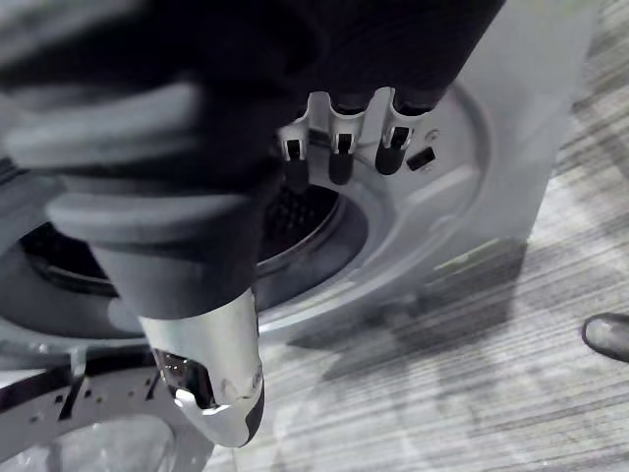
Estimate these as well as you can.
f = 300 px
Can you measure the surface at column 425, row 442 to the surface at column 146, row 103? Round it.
That's roughly 0.65 m.
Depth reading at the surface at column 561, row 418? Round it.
Roughly 0.44 m.
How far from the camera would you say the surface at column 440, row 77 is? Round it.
0.09 m from the camera.
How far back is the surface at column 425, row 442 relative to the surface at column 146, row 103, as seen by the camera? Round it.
0.48 m, approximately.
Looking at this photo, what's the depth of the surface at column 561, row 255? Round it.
Its depth is about 0.48 m.
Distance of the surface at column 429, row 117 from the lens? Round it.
About 0.17 m from the camera.
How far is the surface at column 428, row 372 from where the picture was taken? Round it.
Maybe 0.55 m.
